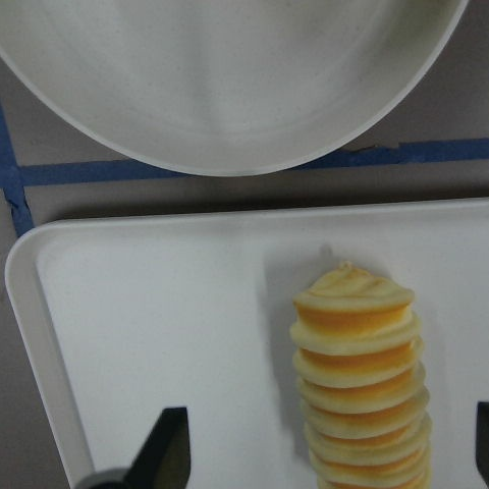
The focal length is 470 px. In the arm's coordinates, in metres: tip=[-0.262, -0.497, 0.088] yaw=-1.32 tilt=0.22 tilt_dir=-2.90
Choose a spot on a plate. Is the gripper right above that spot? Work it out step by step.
Plate: pixel (218, 87)
Going straight down, the gripper lands at: (320, 327)
Error right in the picture: about -0.043 m
Error up in the picture: about 0.105 m
Picture right, in the arm's axes = (cos(yaw), sin(yaw)) = (cos(-1.32), sin(-1.32)) = (0.248, -0.969)
Picture up, in the arm's axes = (-sin(yaw), cos(yaw)) = (0.969, 0.248)
Move = error right * picture right + error up * picture up = -0.043 * (0.248, -0.969) + 0.105 * (0.969, 0.248) = (0.091, 0.068) m
New position = tip + move = (-0.262, -0.497) + (0.091, 0.068) = (-0.171, -0.429) m
Length of the move = sqrt(0.091^2 + 0.068^2) = 0.114 m
Lined up (within 0.02 m)? 0.114 >= 0.02, so no
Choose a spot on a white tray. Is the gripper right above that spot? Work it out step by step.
White tray: pixel (146, 315)
Going straight down, the gripper lands at: (320, 327)
Error right in the picture: about -0.092 m
Error up in the picture: about -0.009 m, after correcting for the viewing angle (in raw pixels, the point is above the landing spot)
Picture right, in the arm's axes = (cos(yaw), sin(yaw)) = (cos(-1.32), sin(-1.32)) = (0.248, -0.969)
Picture up, in the arm's axes = (-sin(yaw), cos(yaw)) = (0.969, 0.248)
Move = error right * picture right + error up * picture up = -0.092 * (0.248, -0.969) + (-0.009) * (0.969, 0.248) = (-0.032, 0.087) m
New position = tip + move = (-0.262, -0.497) + (-0.032, 0.087) = (-0.294, -0.410) m
Length of the move = sqrt((-0.032)^2 + 0.087^2) = 0.093 m
Lined up (within 0.02 m)? 0.093 >= 0.02, so no
